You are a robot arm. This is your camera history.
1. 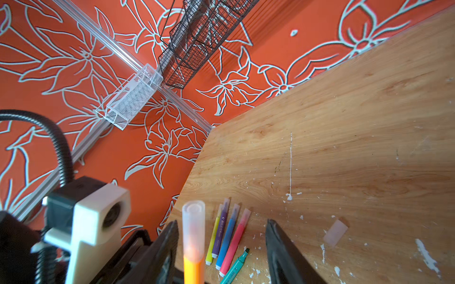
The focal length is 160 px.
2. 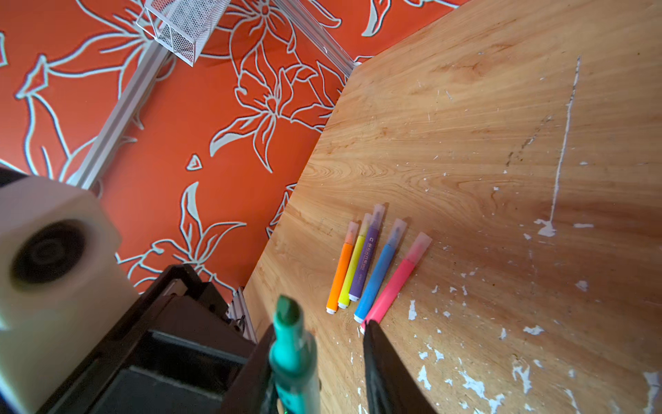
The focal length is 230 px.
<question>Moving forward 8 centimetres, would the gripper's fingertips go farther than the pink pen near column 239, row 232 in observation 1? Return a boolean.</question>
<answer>false</answer>
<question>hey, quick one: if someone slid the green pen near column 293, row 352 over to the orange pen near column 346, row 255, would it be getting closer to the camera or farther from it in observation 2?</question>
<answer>farther</answer>
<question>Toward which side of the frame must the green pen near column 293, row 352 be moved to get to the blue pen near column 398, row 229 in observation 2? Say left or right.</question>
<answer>right</answer>
